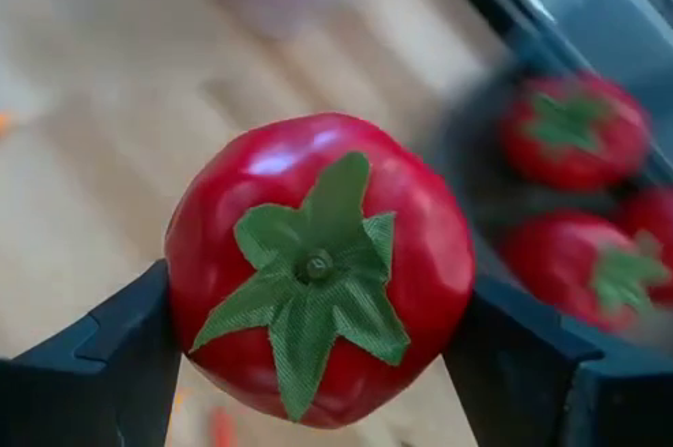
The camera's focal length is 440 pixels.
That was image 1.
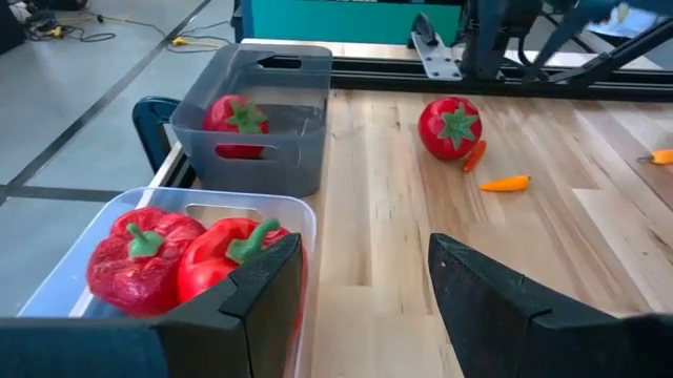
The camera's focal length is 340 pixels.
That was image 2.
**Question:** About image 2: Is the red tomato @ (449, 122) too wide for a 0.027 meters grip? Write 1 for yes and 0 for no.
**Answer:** 1

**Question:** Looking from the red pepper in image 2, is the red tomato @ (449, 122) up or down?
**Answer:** up

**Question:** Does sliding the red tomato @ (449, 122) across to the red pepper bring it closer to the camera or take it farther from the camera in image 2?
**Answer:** closer

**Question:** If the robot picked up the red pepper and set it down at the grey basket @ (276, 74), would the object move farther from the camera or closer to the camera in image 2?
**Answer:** farther

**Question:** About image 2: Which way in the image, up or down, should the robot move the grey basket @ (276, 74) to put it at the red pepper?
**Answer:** down

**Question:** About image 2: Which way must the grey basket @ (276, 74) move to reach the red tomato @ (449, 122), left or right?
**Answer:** right

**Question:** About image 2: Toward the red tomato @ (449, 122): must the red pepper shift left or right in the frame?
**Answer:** right

